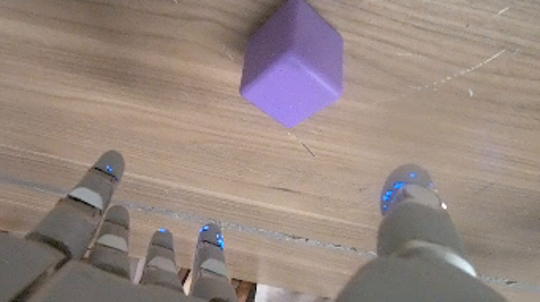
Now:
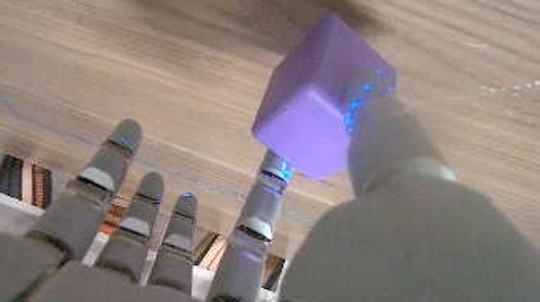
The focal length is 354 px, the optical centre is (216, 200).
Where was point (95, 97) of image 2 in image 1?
[73, 140]
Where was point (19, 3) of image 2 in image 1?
[6, 57]
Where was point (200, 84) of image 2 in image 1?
[180, 114]
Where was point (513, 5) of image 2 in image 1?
[424, 22]
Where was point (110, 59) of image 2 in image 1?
[93, 101]
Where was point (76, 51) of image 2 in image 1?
[59, 97]
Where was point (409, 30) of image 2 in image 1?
[353, 47]
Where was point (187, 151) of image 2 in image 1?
[163, 182]
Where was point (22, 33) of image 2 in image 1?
[4, 86]
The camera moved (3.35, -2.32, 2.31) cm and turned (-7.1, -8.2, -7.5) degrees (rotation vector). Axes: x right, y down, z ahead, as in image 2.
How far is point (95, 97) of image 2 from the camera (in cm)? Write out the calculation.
Same point in image 1: (73, 140)
Lens distortion: small, but non-square pixels can throw off triangulation
Estimated depth ≈ 33.5 cm
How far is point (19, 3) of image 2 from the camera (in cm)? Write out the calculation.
Same point in image 1: (6, 57)
Lens distortion: small, but non-square pixels can throw off triangulation
Estimated depth ≈ 24.7 cm
